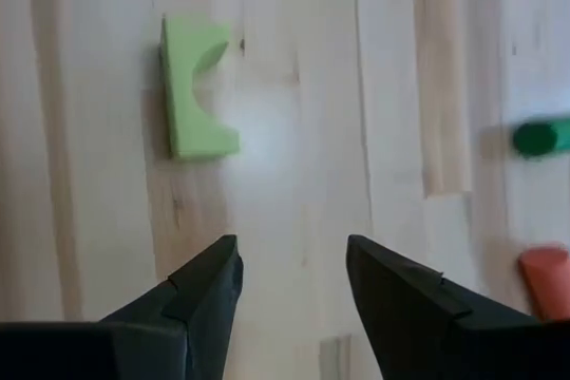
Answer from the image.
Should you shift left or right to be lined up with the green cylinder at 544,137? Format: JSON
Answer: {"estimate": "right"}
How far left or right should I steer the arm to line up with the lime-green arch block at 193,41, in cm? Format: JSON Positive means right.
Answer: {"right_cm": -4.2}
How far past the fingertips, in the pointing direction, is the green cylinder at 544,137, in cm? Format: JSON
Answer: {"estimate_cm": 14.3}
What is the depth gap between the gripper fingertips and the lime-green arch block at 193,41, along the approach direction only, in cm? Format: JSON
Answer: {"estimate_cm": 6.8}
